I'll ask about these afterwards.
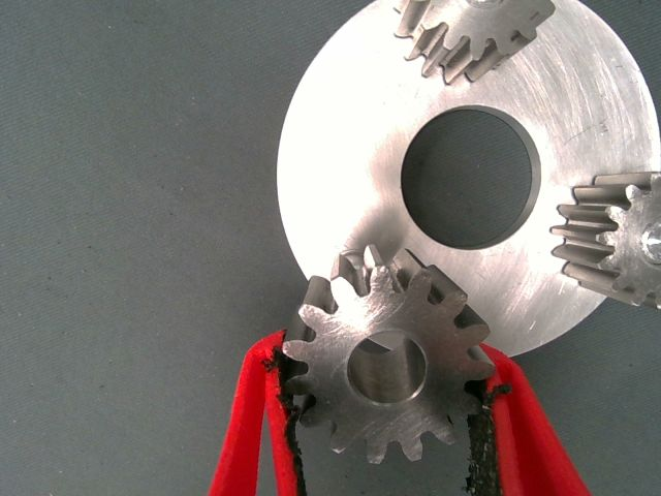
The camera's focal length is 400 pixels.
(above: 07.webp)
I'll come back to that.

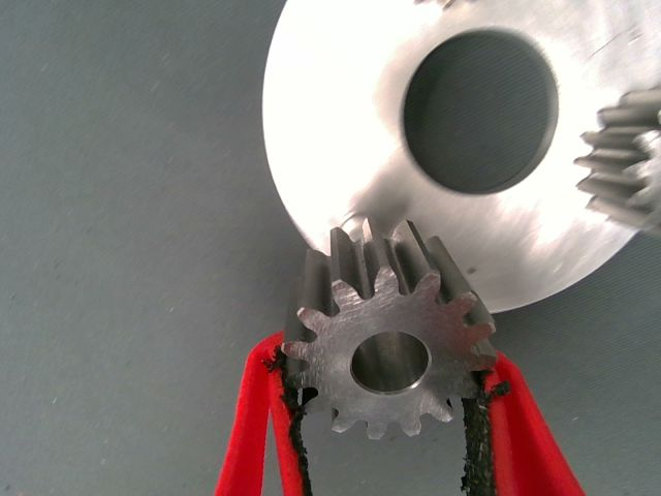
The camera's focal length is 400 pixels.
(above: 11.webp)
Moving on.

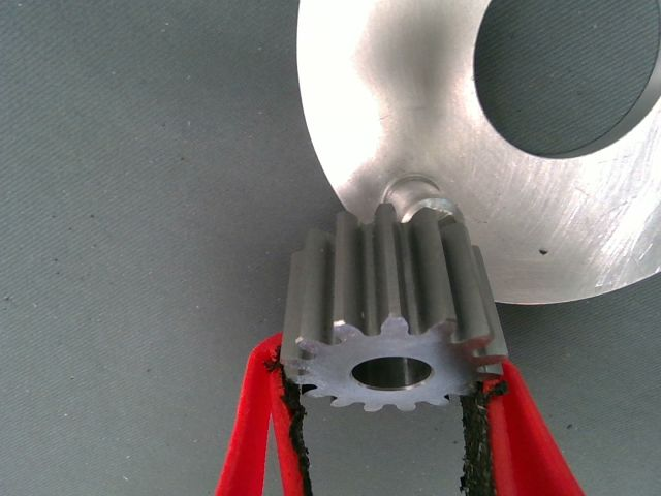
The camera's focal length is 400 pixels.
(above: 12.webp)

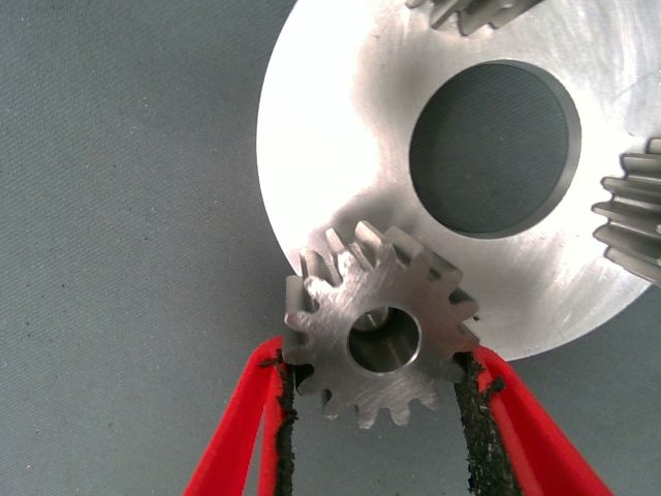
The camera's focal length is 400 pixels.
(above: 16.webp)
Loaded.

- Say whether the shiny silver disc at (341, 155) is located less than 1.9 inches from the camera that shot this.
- no
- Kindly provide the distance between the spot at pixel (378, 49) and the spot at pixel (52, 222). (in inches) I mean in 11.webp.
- approx. 4.9 inches
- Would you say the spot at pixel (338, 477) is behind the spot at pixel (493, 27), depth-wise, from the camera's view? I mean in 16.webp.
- yes
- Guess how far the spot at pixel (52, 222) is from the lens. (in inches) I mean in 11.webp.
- approx. 5.5 inches
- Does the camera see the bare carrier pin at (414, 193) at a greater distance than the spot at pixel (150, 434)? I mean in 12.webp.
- no
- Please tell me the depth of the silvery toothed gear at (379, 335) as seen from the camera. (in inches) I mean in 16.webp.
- approx. 3.6 inches
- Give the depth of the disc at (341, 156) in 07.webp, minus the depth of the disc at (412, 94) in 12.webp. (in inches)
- 1.4 inches
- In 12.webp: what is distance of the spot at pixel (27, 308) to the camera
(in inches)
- approx. 5.0 inches
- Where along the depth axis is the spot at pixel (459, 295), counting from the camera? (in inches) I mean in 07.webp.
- approx. 3.0 inches
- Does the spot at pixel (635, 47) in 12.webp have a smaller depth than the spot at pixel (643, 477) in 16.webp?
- yes
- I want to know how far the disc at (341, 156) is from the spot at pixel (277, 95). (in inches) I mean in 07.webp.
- approx. 1.2 inches
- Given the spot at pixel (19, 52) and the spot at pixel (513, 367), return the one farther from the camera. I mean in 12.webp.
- the spot at pixel (19, 52)
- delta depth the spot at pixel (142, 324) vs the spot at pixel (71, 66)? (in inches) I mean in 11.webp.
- approx. 1.0 inches
